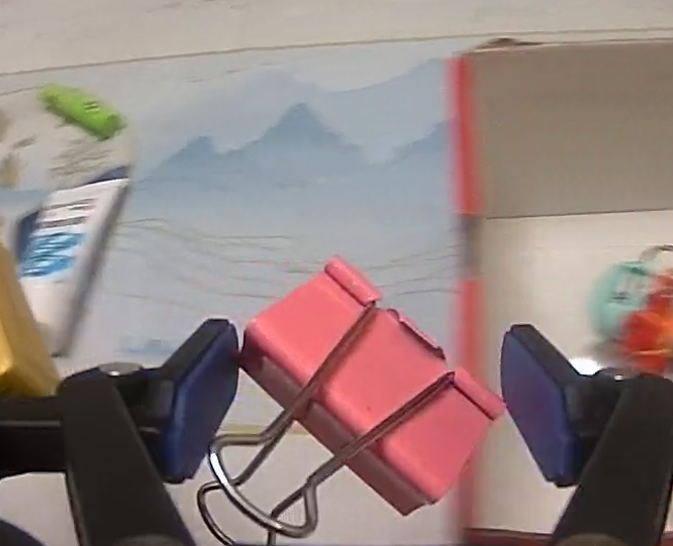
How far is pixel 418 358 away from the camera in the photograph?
147mm

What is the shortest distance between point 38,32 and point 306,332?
0.561 metres

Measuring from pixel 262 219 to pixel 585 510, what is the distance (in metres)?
0.368

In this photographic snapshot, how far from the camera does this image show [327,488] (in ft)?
1.057

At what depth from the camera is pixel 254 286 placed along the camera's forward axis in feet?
1.304

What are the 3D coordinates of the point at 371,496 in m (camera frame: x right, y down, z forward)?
(0.014, 0.097, 0.318)

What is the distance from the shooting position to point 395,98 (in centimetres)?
47.0

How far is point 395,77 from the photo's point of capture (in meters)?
0.483

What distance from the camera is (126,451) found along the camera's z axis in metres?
0.080

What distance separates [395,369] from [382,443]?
0.015m

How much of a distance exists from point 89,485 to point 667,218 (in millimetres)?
365

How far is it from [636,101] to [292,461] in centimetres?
22.7

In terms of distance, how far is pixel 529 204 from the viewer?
1.249 ft

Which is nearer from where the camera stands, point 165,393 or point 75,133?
point 165,393

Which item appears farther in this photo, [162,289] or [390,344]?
[162,289]

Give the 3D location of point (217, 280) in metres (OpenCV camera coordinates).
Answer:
(-0.064, 0.004, 0.403)

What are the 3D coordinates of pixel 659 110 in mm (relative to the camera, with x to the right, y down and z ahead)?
(152, -74, 326)

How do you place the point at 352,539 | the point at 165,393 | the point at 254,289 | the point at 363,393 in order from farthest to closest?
the point at 254,289, the point at 352,539, the point at 363,393, the point at 165,393

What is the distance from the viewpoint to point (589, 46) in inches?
12.01

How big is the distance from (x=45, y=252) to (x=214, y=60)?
0.206 m

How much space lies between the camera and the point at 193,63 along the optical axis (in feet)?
1.738

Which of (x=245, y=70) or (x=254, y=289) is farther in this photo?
(x=245, y=70)

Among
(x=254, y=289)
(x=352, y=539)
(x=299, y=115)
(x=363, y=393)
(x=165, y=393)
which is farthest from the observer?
(x=299, y=115)
